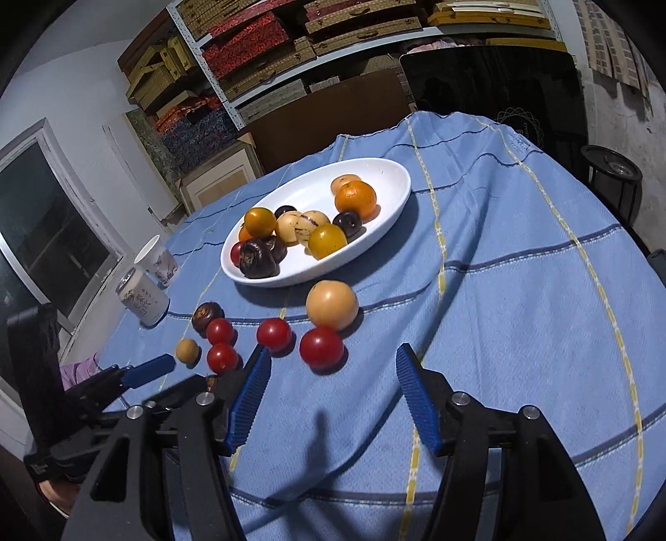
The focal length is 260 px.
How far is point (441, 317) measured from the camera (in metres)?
0.17

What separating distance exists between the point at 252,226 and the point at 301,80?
48.15 inches

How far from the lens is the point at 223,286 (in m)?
0.33

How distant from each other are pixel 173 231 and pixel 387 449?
1776 mm

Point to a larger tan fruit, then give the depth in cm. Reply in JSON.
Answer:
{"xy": [331, 305], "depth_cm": 18.7}

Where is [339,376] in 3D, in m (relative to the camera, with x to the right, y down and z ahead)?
(0.003, 0.068, 0.178)

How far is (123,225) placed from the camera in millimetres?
1102

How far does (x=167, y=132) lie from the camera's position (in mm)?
1242

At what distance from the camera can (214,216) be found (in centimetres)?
60.2

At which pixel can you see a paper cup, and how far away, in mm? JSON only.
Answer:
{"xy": [158, 259], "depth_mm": 395}

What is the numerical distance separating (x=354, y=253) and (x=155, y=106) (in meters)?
1.92

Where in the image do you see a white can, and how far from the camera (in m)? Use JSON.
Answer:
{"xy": [143, 301], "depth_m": 0.325}

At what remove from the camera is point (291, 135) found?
118.0cm

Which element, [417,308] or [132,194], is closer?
[417,308]

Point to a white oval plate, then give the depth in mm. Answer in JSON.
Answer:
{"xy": [391, 194], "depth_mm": 298}

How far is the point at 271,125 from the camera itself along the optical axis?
1.15 meters

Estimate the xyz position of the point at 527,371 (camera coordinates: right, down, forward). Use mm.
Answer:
(121, 55, 121)

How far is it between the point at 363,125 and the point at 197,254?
1056mm

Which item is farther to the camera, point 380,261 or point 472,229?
point 380,261

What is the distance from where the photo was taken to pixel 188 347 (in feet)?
0.79
